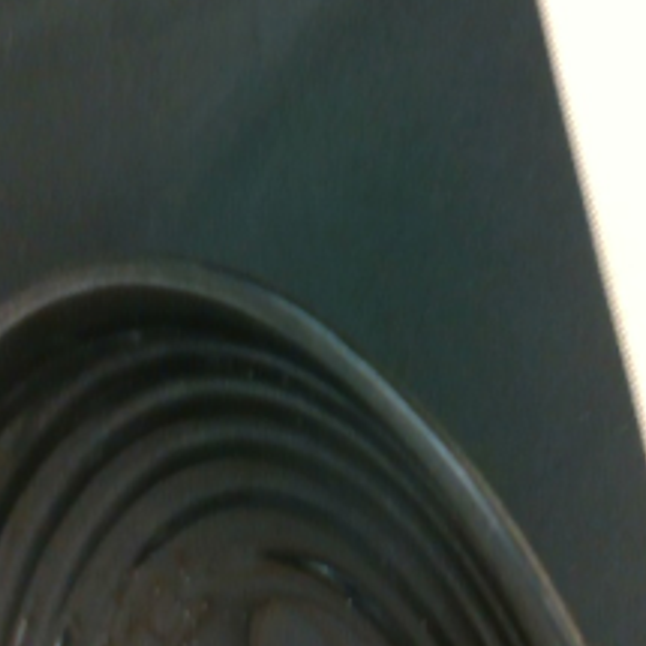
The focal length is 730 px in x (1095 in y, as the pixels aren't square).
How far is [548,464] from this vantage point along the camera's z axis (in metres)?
0.39

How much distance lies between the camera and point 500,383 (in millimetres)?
398

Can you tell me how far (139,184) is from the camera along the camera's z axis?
42.0 centimetres

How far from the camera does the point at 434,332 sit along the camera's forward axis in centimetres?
40.2

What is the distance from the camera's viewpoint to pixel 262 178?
0.41m

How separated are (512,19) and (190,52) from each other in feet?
0.58

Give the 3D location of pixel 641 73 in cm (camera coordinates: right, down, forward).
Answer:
(16.8, -8.8, 39.1)

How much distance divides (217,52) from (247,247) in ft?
0.25

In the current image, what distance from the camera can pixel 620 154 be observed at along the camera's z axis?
1.289 feet

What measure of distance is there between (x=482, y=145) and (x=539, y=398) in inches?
3.79

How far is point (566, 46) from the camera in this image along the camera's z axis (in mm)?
398

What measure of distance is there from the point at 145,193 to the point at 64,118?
0.06 m

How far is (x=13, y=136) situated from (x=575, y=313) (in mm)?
321

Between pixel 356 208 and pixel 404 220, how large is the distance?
0.089 feet

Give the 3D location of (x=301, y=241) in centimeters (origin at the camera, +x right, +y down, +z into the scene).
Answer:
(-1.2, -3.0, 41.1)

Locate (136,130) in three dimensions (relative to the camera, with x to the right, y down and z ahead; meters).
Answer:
(-0.105, -0.073, 0.421)

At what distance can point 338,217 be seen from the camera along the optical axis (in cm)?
41.0

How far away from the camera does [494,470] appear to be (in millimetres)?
396
